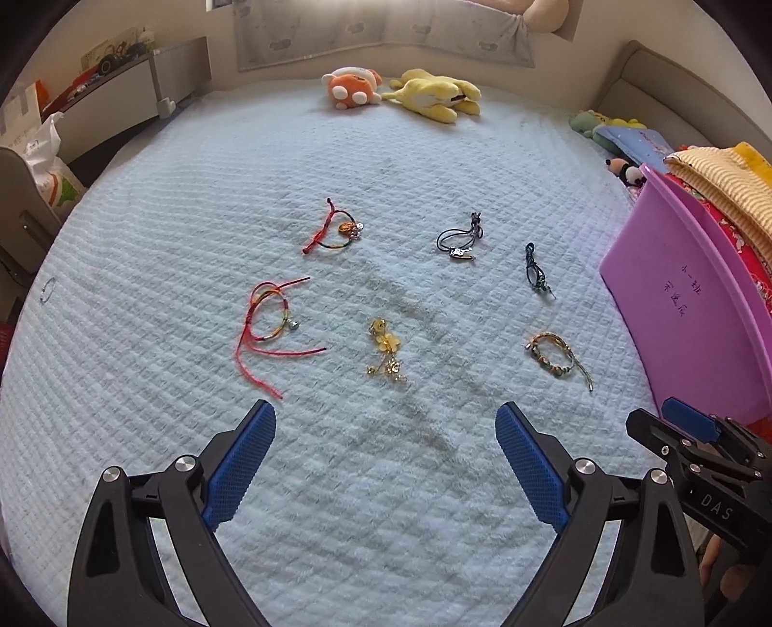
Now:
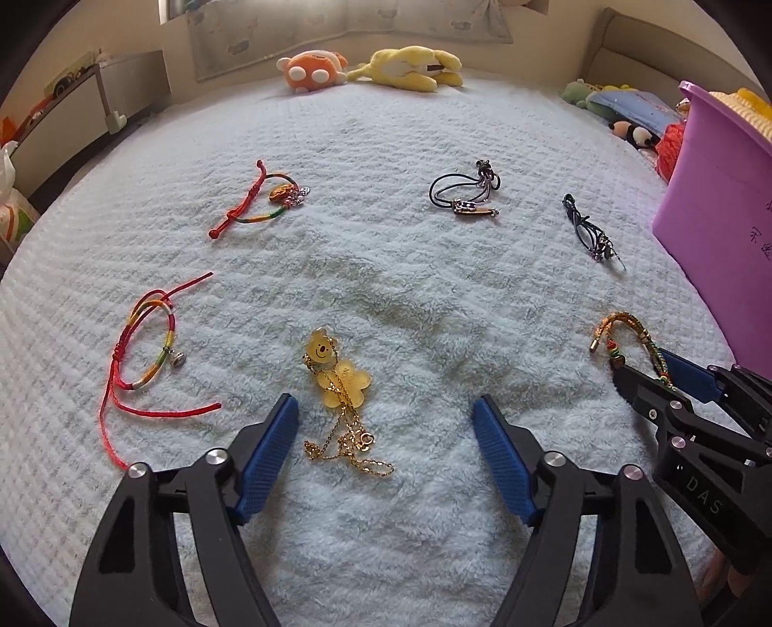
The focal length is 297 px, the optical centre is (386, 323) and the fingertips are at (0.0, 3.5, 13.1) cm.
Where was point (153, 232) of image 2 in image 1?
[249, 237]
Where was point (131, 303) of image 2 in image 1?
[247, 287]
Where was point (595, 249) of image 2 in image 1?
[536, 284]
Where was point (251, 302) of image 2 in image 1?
[336, 298]
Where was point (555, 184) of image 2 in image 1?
[525, 231]
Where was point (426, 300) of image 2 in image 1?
[428, 307]
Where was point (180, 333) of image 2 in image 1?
[292, 311]
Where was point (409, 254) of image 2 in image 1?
[421, 281]
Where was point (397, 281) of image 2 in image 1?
[415, 296]
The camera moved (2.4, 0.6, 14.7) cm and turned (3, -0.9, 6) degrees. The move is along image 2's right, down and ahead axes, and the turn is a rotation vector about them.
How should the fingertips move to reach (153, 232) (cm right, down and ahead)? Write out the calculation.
Match in image 1: (249, 237)
Lens distortion: too large to triangulate
Depth ≈ 18.1 cm
Right of the camera ≈ -19.4 cm
Down from the camera ≈ -7.5 cm
Offset = (right, down, depth) - fingertips = (-19.4, -7.5, 18.1) - (0.0, 3.5, 13.1) = (-19.4, -11.0, 5.0) cm
Would closing now pinch that exact spot? no
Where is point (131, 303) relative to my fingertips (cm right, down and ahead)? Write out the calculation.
Match in image 1: (247, 287)
Lens distortion: too large to triangulate
Depth ≈ 14.0 cm
Right of the camera ≈ -16.6 cm
Down from the camera ≈ -1.3 cm
Offset = (right, down, depth) - fingertips = (-16.6, -1.3, 14.0) - (0.0, 3.5, 13.1) = (-16.6, -4.8, 0.9) cm
Would closing now pinch that exact spot? no
